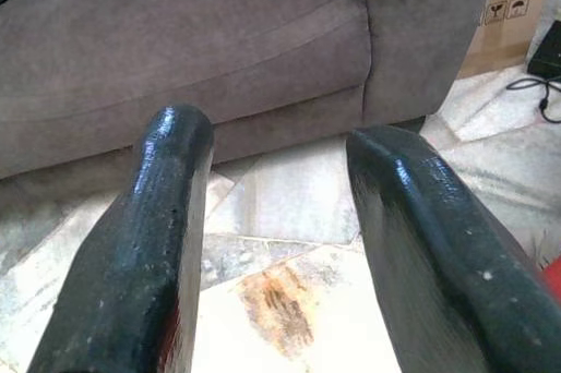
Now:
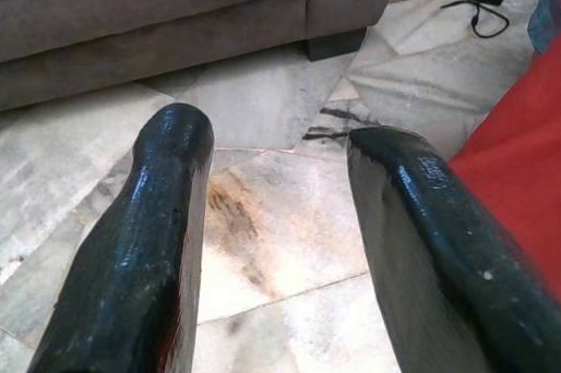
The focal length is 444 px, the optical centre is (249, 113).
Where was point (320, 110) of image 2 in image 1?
hidden
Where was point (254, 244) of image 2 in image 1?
[310, 349]
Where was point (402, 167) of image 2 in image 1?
on the gripper
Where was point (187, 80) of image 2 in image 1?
[245, 165]
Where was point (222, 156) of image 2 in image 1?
[279, 249]
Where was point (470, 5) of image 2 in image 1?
[539, 85]
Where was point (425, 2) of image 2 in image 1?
[488, 80]
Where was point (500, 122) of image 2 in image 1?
out of view
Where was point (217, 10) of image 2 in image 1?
[276, 109]
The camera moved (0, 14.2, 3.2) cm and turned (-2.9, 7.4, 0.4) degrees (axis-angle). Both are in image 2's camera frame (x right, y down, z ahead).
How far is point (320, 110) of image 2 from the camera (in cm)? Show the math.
Same point in image 1: hidden, so can't triangulate
Depth by eye ≈ 91.3 cm
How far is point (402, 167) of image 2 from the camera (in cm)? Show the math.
Same point in image 1: it moves with the camera, so can't triangulate
Depth by eye ≈ 7.5 cm
